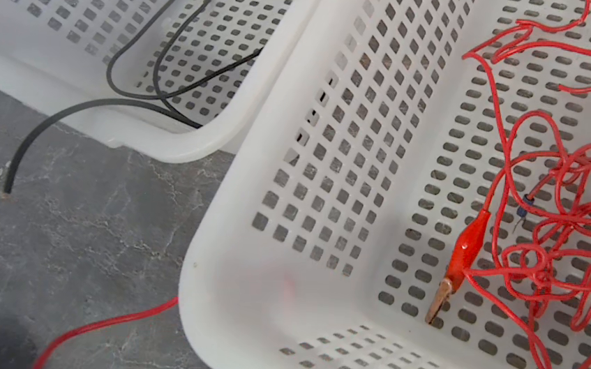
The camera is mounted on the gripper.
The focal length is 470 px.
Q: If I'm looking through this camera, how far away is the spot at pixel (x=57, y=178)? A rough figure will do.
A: ~45 cm
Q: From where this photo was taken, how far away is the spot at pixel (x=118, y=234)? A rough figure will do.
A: ~39 cm
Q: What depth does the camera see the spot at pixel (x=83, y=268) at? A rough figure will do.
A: ~40 cm
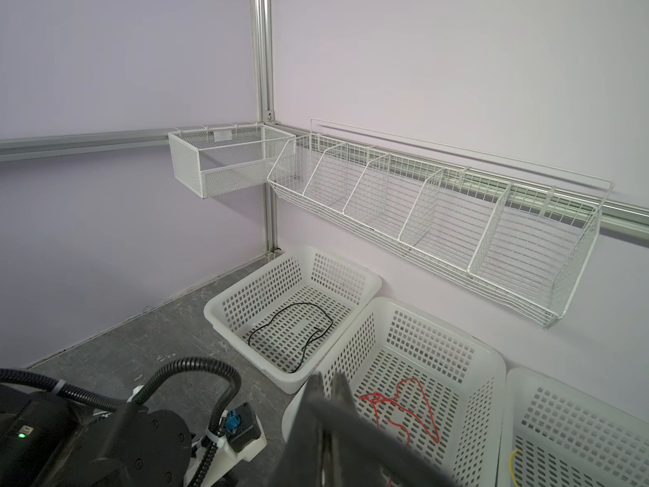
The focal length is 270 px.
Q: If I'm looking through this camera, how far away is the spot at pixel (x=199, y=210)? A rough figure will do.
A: ~76 cm
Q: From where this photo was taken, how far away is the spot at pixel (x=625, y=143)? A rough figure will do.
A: ~35 cm
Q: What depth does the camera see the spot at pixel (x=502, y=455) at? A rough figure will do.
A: ~37 cm
